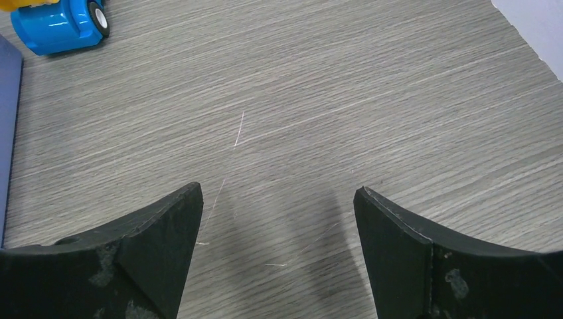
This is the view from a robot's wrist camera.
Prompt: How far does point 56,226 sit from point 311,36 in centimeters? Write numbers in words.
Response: twenty-three centimetres

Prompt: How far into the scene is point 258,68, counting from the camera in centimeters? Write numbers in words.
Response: twenty-three centimetres

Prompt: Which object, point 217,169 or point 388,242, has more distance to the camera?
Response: point 217,169

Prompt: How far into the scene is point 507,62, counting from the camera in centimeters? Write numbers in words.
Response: twenty-two centimetres

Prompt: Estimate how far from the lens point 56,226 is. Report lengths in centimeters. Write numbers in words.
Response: eighteen centimetres

